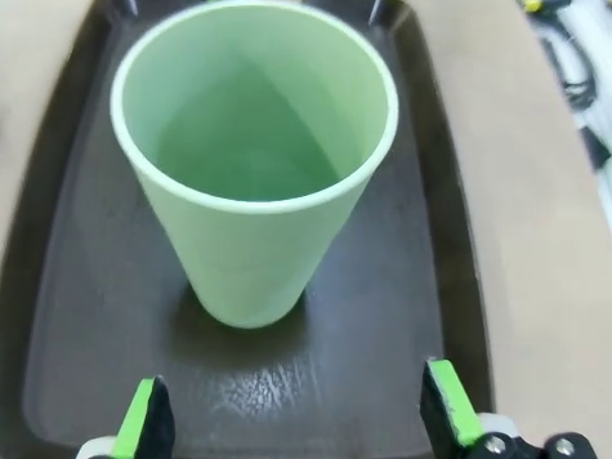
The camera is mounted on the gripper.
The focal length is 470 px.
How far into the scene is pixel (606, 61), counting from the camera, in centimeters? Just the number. 69.0
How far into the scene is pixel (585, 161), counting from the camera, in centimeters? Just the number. 36.6
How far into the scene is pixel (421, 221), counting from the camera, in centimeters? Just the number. 30.9
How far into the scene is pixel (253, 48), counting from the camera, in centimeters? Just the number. 16.7
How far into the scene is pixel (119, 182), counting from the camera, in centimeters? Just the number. 29.2
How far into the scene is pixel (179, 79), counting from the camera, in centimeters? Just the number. 16.2
